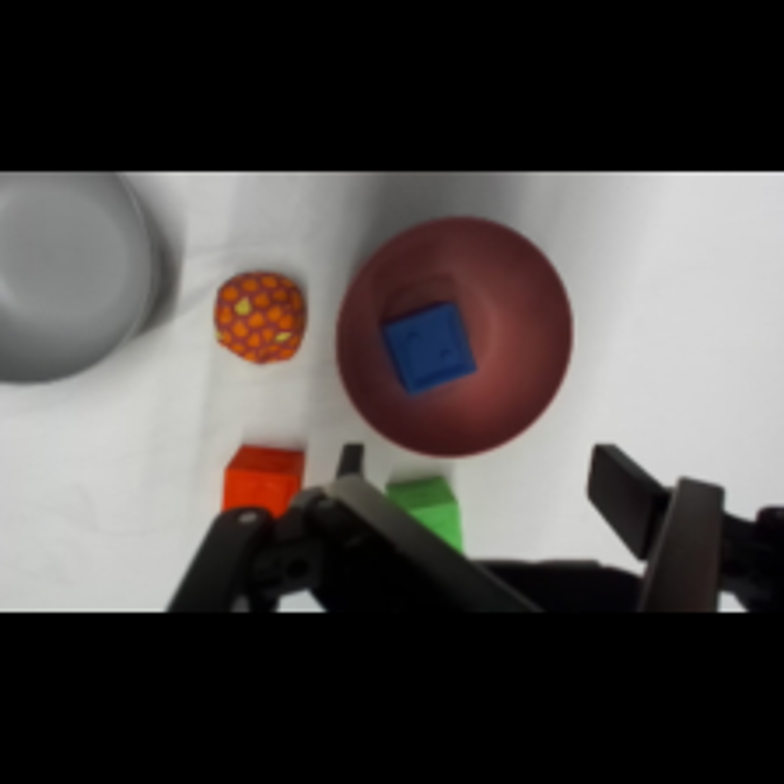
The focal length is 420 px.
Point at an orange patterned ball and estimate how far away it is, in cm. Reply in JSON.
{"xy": [260, 316], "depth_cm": 29.0}
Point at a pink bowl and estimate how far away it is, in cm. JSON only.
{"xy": [512, 302], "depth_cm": 34.4}
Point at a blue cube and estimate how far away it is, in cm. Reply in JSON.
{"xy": [428, 348], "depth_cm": 32.9}
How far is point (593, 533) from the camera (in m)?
0.43
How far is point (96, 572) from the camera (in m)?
0.38
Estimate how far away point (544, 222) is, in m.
0.35
